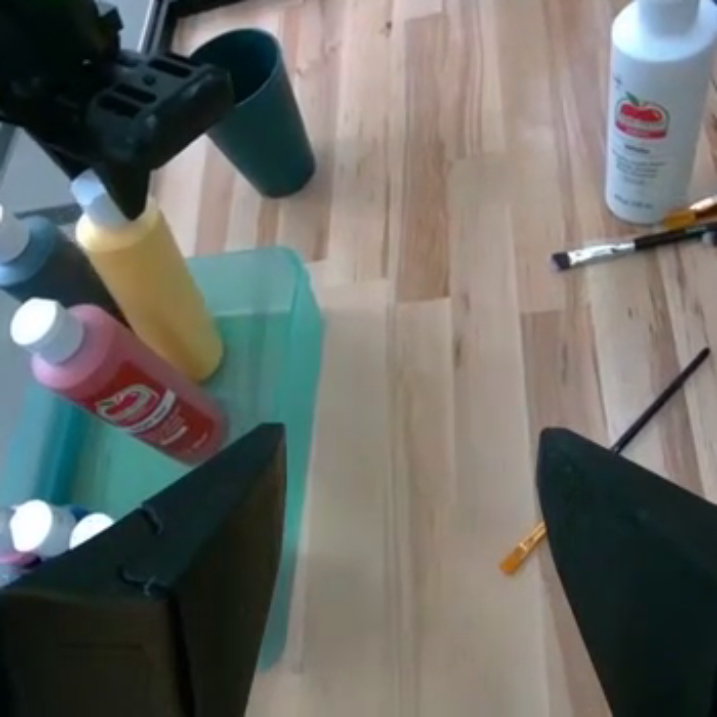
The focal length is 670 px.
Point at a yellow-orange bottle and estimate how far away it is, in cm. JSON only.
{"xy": [158, 287], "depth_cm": 40.0}
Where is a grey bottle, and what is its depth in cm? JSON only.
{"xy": [35, 267], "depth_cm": 38.1}
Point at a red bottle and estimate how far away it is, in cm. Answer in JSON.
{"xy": [117, 390], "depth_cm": 34.7}
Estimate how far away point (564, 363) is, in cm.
40.3
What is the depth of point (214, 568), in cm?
6.9
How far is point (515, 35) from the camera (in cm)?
53.5
